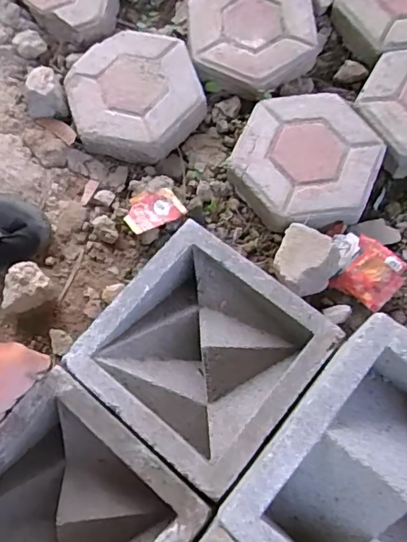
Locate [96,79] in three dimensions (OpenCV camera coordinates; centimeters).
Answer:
(-16.2, -29.1, 79.1)

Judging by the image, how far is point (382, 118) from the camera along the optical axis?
77.2 centimetres

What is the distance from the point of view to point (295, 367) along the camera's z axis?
0.504m

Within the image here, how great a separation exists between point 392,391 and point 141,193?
46.3cm

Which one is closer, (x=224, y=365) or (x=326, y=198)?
(x=224, y=365)

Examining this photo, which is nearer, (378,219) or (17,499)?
(17,499)

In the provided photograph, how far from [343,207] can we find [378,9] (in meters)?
0.368

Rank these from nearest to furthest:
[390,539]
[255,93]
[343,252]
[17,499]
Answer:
1. [390,539]
2. [17,499]
3. [343,252]
4. [255,93]

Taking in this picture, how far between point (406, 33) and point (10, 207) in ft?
2.198

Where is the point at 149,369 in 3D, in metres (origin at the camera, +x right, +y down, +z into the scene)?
(-0.056, 0.100, 0.532)

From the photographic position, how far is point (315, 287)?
696 millimetres

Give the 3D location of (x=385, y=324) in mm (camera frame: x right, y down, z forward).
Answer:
(141, 42, 412)

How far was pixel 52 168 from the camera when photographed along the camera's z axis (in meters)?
0.789

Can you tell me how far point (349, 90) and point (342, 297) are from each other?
0.370m

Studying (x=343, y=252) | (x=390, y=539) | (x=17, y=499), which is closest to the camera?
(x=390, y=539)

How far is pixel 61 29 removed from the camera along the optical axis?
2.770 ft

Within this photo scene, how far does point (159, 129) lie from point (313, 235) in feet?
0.885

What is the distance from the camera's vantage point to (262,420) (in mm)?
481

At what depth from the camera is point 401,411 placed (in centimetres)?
43.6

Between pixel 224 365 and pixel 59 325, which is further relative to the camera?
pixel 59 325

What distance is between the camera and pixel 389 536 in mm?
396

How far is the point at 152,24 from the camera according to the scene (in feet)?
2.908

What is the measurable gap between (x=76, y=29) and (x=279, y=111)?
35.5cm
